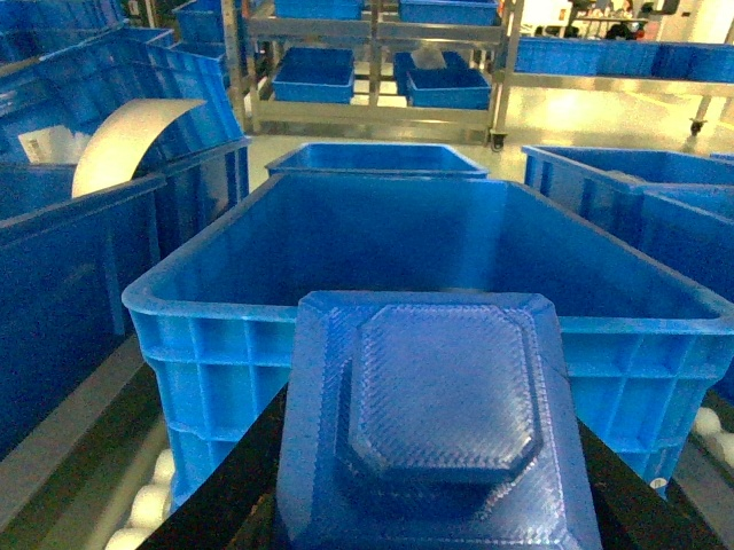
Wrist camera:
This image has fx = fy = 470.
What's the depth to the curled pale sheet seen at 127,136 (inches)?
21.5 in
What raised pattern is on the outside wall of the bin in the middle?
Vertical ribs
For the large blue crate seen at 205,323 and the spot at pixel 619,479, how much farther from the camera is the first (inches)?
6.0 in
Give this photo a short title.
Empty Blue Bin on a Roller Conveyor
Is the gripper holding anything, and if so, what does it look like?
It seems to be holding a shiny, blue, box-like object with rounded corners.
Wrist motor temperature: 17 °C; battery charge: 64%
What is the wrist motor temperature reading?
The wrist motor temperature is 17 °C.
